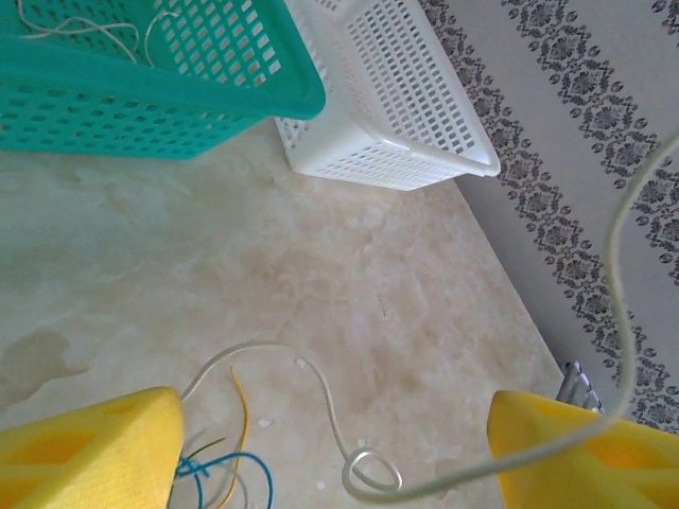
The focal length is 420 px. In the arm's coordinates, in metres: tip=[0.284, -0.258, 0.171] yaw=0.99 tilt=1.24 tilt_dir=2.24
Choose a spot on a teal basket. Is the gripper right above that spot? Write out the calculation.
Teal basket: at (234, 68)
Where the gripper would land: (101, 490)
Gap right in the picture ~ -0.016 m (measured in the arm's xy plane; from this camera angle, the point appears right of the landing spot)
Gap up in the picture ~ 0.249 m
Picture right, in the arm's axes = (cos(yaw), sin(yaw)) = (cos(0.99), sin(0.99)) = (0.549, 0.836)
Picture up, in the arm's axes = (-sin(yaw), cos(yaw)) = (-0.836, 0.549)
Move = gap right * picture right + gap up * picture up = -0.016 * (0.549, 0.836) + 0.249 * (-0.836, 0.549) = (-0.217, 0.123) m
Target = tip + move = (0.284, -0.258) + (-0.217, 0.123) = (0.067, -0.135) m
Length of the move = sqrt((-0.217)**2 + 0.123**2) = 0.249 m
Lined up (within 0.02 m)? 0.249 >= 0.02, so no
